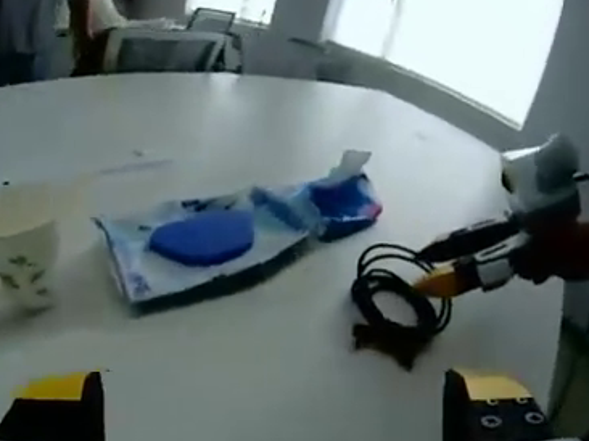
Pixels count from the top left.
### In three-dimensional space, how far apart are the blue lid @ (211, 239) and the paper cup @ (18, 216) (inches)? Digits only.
7.0

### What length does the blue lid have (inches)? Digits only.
4.0

